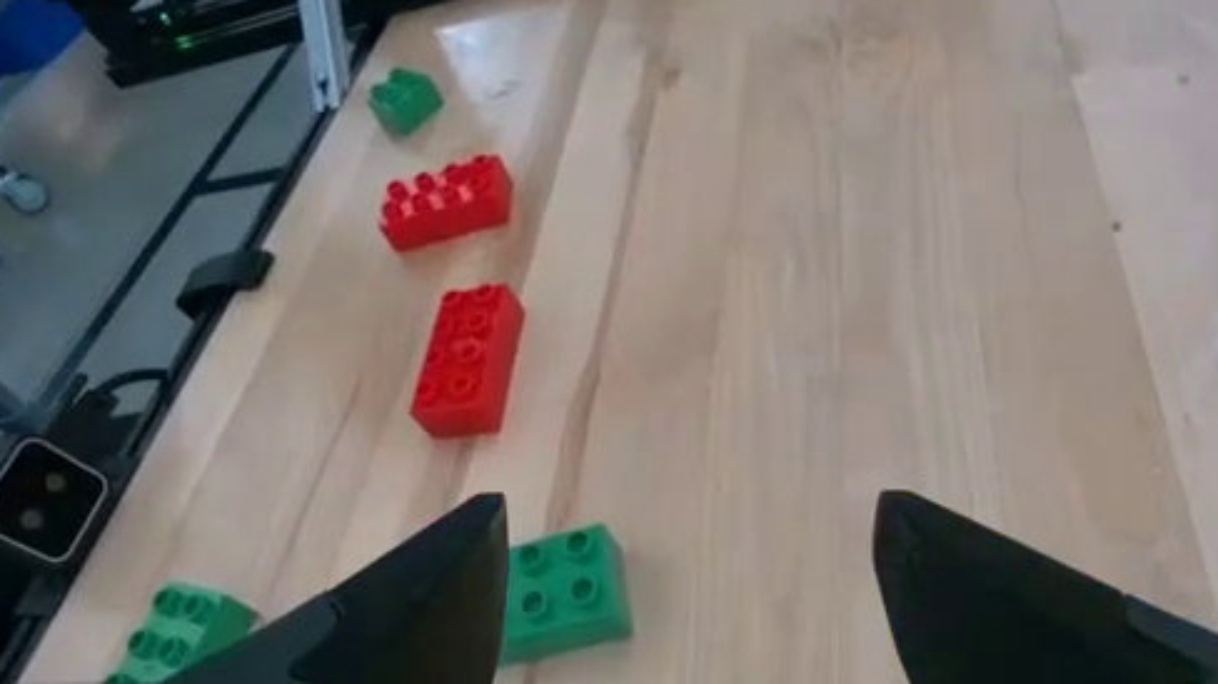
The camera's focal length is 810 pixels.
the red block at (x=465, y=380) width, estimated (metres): 0.034
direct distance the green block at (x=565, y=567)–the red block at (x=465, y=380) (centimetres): 9.5
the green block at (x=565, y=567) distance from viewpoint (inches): 9.9
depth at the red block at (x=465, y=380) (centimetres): 31.4
